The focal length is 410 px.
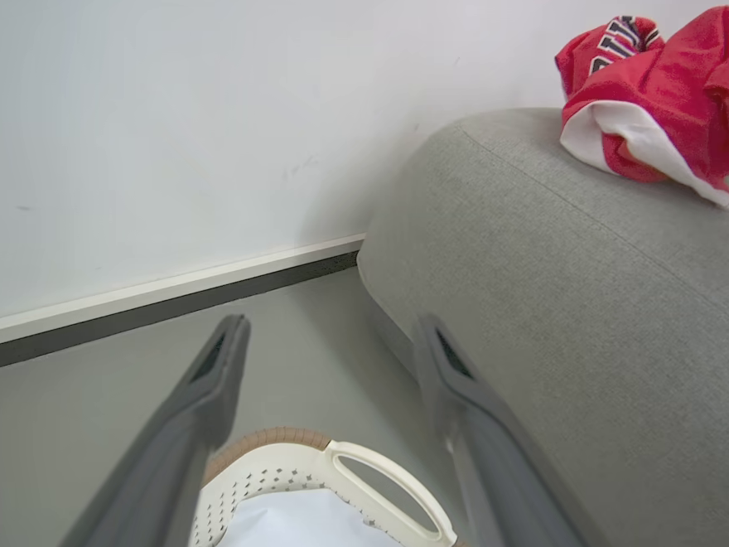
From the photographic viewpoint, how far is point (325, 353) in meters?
0.586

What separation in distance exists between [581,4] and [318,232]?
0.546 metres

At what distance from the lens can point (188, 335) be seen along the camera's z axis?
1.739 ft

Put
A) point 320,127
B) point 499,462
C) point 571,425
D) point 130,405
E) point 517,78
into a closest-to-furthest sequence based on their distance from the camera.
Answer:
1. point 499,462
2. point 571,425
3. point 130,405
4. point 320,127
5. point 517,78

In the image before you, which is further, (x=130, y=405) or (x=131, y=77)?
(x=130, y=405)

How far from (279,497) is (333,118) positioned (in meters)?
0.426

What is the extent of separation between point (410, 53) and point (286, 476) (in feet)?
1.647

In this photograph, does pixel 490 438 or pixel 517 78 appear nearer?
pixel 490 438

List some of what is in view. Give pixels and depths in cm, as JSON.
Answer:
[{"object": "grey sofa", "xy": [619, 309], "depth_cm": 33.4}]

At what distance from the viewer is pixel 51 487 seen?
34.5cm

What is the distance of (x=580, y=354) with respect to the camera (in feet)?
1.155

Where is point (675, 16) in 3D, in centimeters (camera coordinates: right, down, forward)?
(65.1, -53.8, 90.5)

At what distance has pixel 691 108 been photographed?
0.363 m

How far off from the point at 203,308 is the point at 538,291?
17.15 inches

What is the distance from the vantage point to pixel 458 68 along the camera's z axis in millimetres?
597

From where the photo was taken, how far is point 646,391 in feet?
1.055

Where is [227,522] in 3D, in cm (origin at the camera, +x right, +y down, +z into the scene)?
(-12.2, 22.5, 34.1)

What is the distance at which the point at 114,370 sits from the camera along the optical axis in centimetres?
45.7
